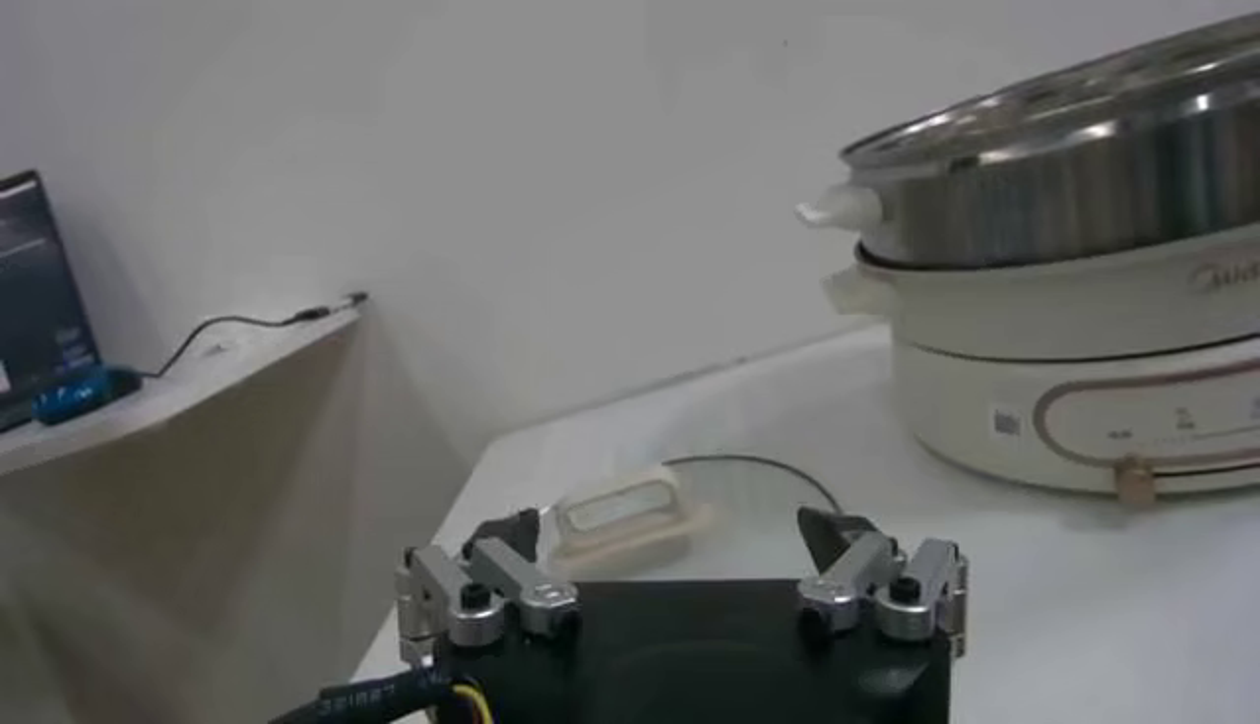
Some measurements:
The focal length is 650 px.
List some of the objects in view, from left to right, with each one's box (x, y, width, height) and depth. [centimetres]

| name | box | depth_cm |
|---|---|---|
| black laptop | [0, 171, 100, 260] | 74.9 |
| blue device | [32, 366, 110, 61] | 53.9 |
| stainless steel steamer pot | [797, 14, 463, 256] | 28.2 |
| white electric cooker | [797, 16, 463, 486] | 31.5 |

